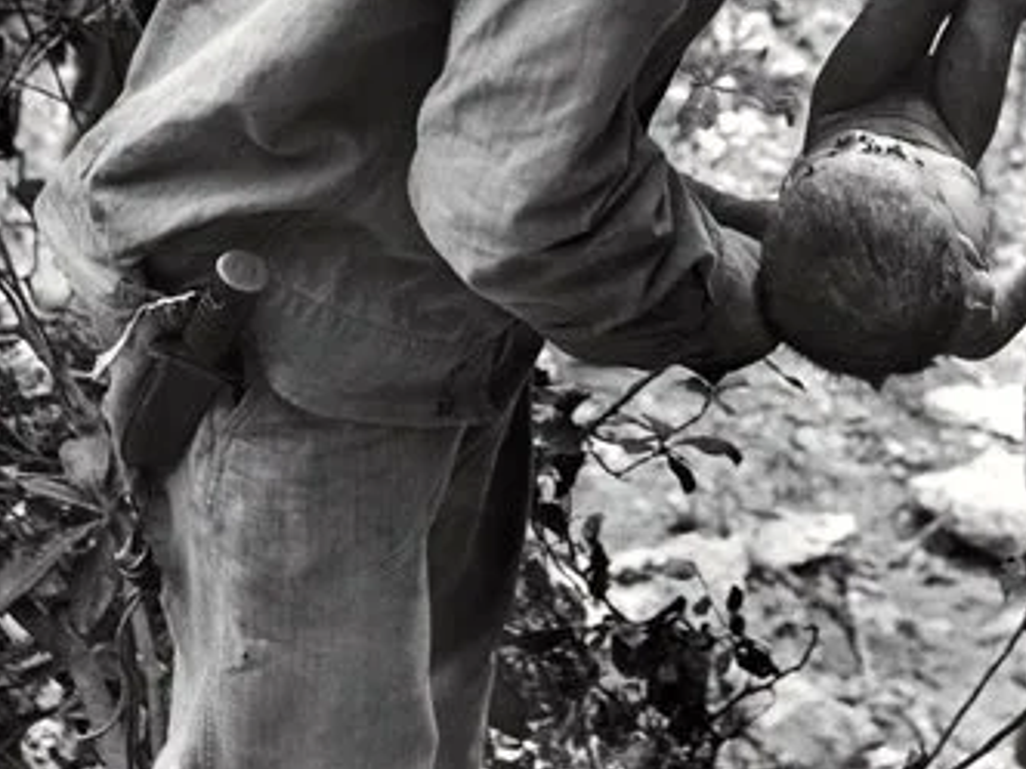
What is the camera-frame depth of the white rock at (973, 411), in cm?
747.5
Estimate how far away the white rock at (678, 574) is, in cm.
615.4
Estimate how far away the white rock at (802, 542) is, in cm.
657.0
